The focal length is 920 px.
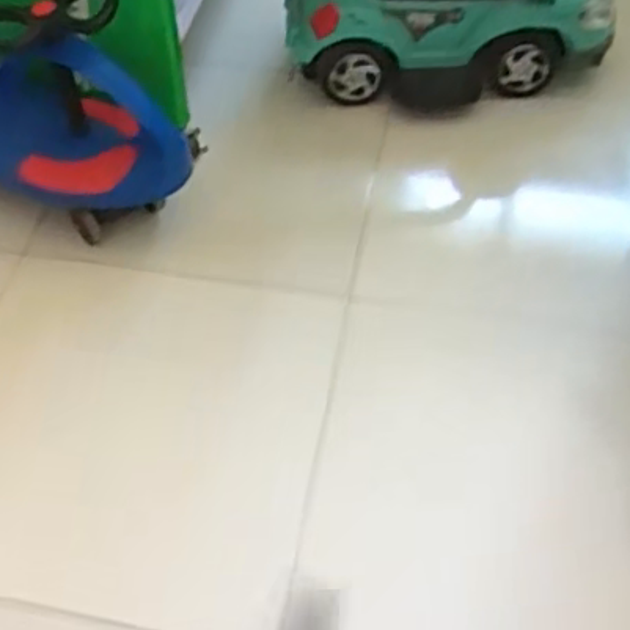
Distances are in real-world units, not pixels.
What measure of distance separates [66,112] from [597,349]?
3.113 ft

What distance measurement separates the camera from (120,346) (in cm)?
162.6

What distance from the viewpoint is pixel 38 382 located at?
1.689 meters

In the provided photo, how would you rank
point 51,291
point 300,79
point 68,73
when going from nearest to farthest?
point 68,73, point 51,291, point 300,79

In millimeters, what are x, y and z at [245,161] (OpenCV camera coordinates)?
(-130, -290, 1706)

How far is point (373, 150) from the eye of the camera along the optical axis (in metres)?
1.650

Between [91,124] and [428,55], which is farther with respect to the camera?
[428,55]

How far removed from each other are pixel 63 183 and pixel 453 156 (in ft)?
2.353

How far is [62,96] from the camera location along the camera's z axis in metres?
1.511

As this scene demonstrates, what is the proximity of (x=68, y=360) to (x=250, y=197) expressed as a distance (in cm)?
45.0

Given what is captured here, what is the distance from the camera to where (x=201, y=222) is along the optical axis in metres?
1.657

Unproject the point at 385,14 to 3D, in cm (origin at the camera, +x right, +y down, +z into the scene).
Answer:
(12.9, -54.6, 164.5)

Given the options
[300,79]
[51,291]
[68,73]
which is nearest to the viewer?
[68,73]

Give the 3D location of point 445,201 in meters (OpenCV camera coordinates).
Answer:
(0.280, -0.244, 1.974)

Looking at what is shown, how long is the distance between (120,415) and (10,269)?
0.338 meters

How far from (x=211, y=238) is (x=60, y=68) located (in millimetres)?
384

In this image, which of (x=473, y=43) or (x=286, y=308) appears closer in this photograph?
(x=286, y=308)

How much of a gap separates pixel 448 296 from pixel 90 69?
0.886 meters

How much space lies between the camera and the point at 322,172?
1643mm

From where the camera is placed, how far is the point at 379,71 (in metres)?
1.697

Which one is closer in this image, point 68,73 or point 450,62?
point 68,73

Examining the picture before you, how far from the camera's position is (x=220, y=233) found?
1608 millimetres

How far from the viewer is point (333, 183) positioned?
1.623 metres
